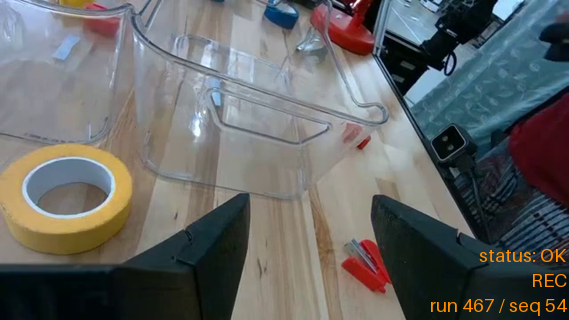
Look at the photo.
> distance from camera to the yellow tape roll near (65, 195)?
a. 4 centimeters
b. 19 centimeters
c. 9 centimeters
b
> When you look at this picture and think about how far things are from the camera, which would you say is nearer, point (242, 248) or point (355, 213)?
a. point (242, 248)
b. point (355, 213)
a
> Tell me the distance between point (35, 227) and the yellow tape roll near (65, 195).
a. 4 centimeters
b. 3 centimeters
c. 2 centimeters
a
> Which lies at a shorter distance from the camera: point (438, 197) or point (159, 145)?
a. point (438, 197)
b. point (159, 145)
b
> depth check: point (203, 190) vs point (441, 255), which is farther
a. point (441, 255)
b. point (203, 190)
b
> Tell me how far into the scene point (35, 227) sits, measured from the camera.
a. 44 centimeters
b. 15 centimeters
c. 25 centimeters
b
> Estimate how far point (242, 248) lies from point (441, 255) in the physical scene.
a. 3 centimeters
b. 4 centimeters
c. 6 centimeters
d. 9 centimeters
c
